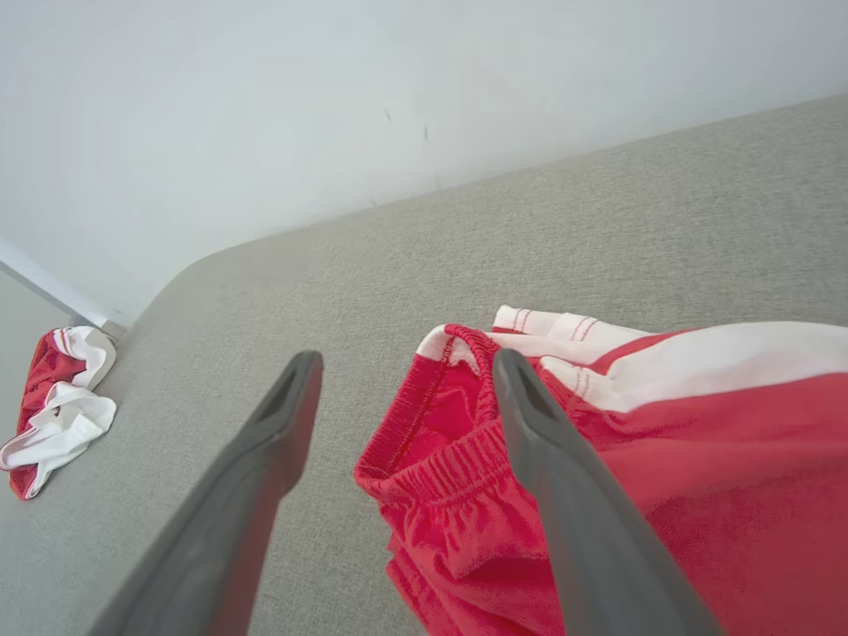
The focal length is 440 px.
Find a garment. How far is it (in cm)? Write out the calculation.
Position in the image: (64, 413)
Edge pixels: (32, 497), (95, 327)
Size in the image = √((95 − 32)² + (497 − 327)²) = 181 px
Physical size ≈ 18.5 cm
Distance from the camera = focal length × physical size / size in the image = 440 × 18.5 / 181 = 45.0 cm
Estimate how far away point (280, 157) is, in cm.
55.5
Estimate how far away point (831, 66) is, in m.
0.318
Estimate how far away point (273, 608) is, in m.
0.222
